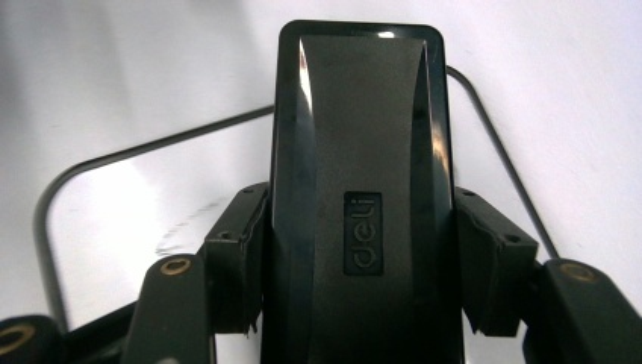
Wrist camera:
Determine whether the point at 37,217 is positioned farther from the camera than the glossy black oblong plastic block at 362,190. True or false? true
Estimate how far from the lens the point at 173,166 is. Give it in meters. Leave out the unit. 0.113
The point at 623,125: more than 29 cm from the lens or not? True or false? false
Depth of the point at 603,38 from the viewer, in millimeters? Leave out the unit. 154
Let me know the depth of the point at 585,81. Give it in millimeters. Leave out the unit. 147
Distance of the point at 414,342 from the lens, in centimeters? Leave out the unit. 7.0
